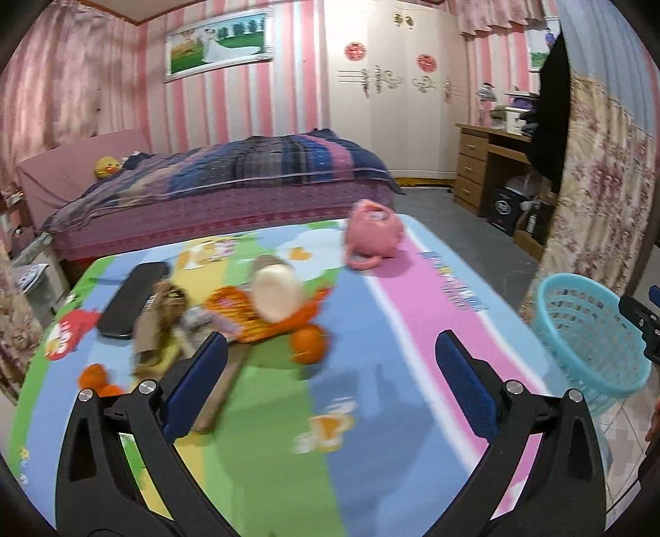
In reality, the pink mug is 74mm wide.
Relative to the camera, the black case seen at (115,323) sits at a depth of 236mm.
